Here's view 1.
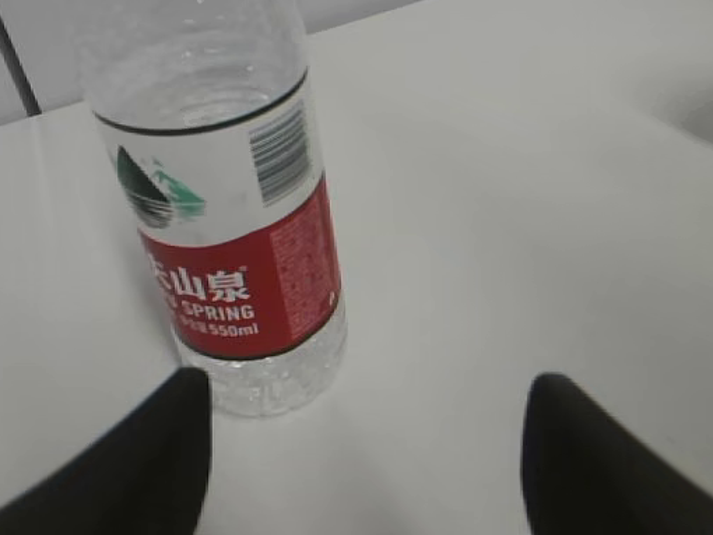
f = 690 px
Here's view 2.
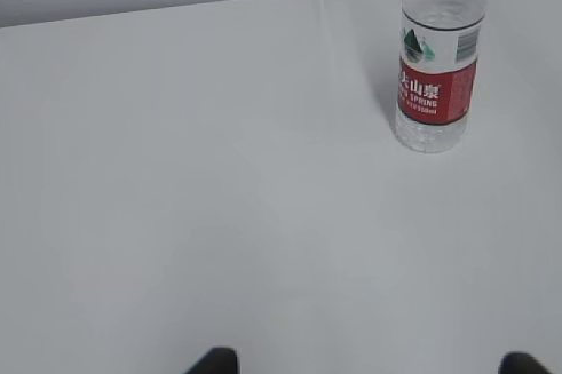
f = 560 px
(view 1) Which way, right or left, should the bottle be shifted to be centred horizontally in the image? Right.
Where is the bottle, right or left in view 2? Right.
